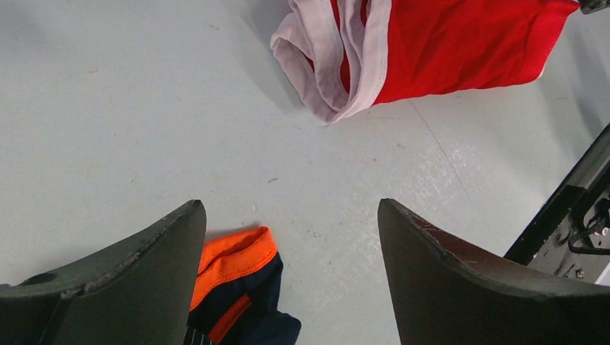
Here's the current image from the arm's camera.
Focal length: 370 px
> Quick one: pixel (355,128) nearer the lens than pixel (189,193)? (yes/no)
no
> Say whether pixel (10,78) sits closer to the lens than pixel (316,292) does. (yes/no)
yes
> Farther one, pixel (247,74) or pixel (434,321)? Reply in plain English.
Looks like pixel (247,74).
